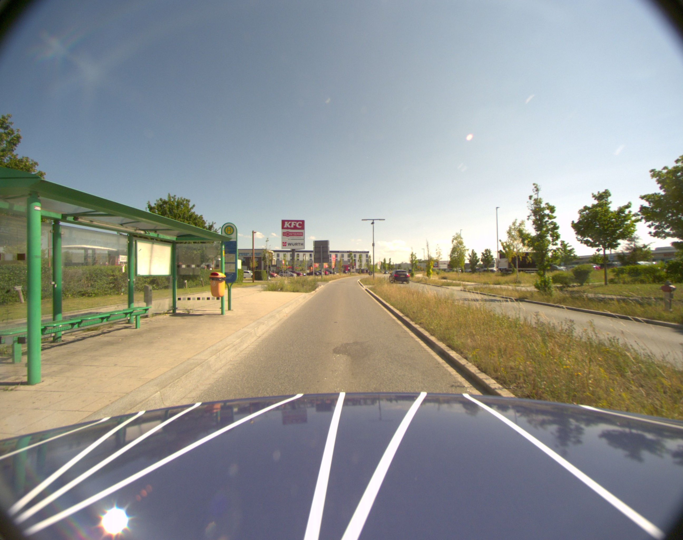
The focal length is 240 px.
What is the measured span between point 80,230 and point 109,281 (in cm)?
993

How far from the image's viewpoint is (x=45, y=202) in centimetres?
286

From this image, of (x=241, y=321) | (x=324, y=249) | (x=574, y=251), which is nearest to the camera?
(x=241, y=321)

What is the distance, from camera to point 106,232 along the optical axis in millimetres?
4930

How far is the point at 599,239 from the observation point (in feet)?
53.8

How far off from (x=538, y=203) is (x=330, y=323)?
12972 millimetres

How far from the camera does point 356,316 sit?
8605mm

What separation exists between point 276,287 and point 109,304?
27.2 feet

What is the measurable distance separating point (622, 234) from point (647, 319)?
1146 cm

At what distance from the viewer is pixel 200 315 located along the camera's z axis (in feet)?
25.9

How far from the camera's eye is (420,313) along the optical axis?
22.0ft

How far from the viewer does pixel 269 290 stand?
616 inches

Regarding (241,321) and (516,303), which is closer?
(241,321)

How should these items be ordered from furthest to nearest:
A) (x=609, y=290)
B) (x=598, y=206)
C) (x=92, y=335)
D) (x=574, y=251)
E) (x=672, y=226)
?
(x=574, y=251), (x=598, y=206), (x=609, y=290), (x=672, y=226), (x=92, y=335)

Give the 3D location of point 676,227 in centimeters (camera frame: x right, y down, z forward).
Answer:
(1550, -211, 1114)

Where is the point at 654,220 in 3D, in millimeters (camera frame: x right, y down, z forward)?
(16086, -2676, 12366)

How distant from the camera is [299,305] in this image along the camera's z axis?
37.6 feet

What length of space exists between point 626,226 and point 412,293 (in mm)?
14479

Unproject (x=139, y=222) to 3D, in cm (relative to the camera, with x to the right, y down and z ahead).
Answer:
(-348, -85, 410)

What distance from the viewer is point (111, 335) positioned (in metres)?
5.37

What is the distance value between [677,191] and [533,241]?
227 inches

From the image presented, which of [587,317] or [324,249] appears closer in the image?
[587,317]
